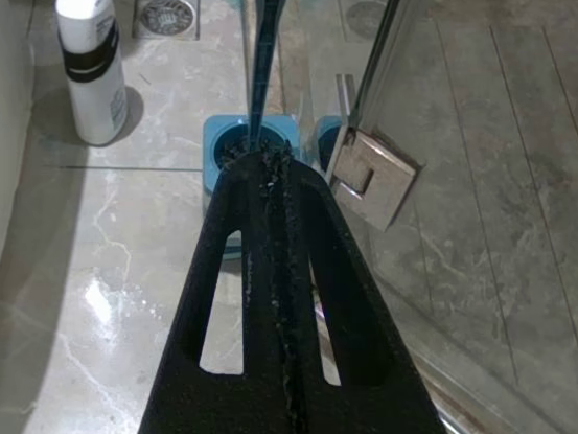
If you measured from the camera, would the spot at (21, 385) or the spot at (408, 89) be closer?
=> Depth-wise, of the spot at (21, 385) and the spot at (408, 89), the nearer is the spot at (408, 89).
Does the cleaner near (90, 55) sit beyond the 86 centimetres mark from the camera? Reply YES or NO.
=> NO.
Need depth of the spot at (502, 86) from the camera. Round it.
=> The spot at (502, 86) sits 40 centimetres from the camera.
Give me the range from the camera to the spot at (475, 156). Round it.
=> The spot at (475, 156) has a depth from the camera of 44 centimetres.
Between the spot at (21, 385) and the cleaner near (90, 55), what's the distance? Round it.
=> Going straight from the spot at (21, 385) to the cleaner near (90, 55) covers 34 centimetres.
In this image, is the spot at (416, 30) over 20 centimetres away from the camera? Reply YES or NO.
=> YES.
